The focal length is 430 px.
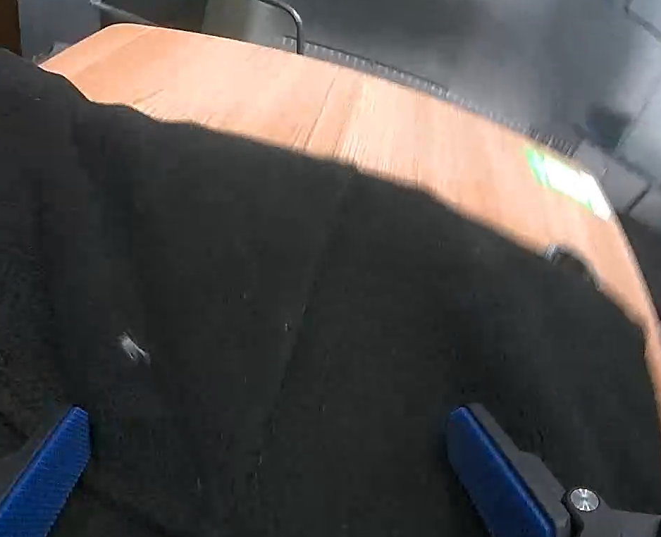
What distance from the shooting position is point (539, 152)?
1.497 feet

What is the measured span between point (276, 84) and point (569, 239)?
0.304 meters

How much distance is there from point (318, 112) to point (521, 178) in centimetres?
20.4

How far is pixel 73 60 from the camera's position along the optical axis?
0.351 meters

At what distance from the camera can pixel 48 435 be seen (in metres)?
0.080

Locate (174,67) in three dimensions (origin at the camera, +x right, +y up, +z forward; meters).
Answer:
(-0.147, 0.199, 0.367)

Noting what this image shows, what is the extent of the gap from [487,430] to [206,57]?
43.1 centimetres

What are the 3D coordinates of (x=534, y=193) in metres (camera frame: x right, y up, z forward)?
(0.197, 0.072, 0.375)

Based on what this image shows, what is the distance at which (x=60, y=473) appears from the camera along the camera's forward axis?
0.261 feet

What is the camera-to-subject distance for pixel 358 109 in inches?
15.22

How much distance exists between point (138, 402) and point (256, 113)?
282 millimetres

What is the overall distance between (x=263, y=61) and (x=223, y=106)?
0.123 m

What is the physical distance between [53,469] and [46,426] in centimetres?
1.1

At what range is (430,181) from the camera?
0.329 meters

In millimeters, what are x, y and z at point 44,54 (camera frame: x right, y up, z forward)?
(-1011, 808, 1167)

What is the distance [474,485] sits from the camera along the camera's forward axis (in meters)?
0.100

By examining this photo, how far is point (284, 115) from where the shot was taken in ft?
1.121

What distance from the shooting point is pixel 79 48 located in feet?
1.225
